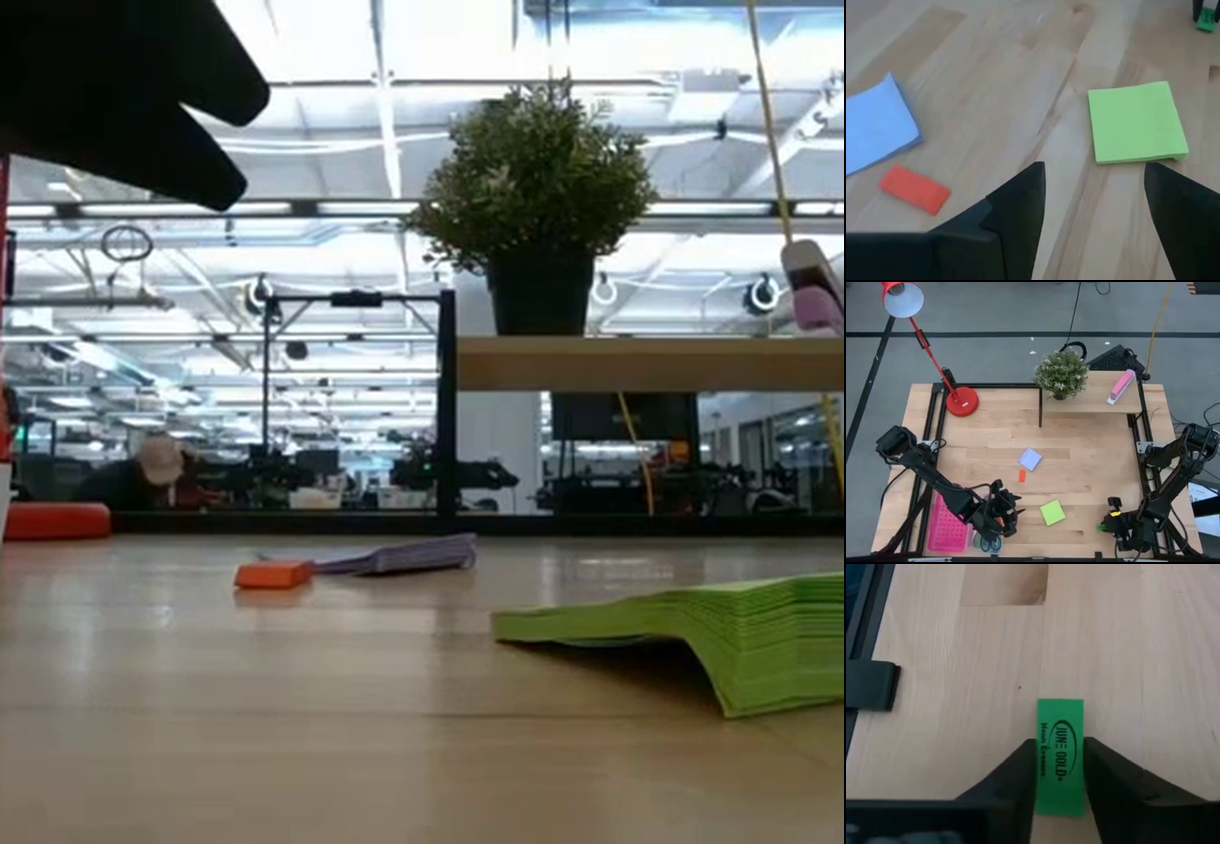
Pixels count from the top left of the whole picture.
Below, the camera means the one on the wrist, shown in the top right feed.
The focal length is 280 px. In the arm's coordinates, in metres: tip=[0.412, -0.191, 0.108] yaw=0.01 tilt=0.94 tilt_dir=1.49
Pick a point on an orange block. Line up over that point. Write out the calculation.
Orange block: pixel (914, 188)
Spot straight below the gripper: (1068, 239)
Error right in the picture: about -0.116 m
Error up in the picture: about 0.033 m
Picture right, in the arm's axes = (cos(yaw), sin(yaw)) = (cos(0.01), sin(0.01)) = (1.000, 0.010)
Picture up, in the arm's axes = (-sin(yaw), cos(yaw)) = (-0.010, 1.000)
Move = error right * picture right + error up * picture up = -0.116 * (1.000, 0.010) + 0.033 * (-0.010, 1.000) = (-0.116, 0.032) m
Target = tip + move = (0.412, -0.191) + (-0.116, 0.032) = (0.296, -0.159) m
Distance to move = sqrt((-0.116)^2 + 0.032^2) = 0.120 m
Already lined up (within 0.02 m)? 0.120 >= 0.02, so no
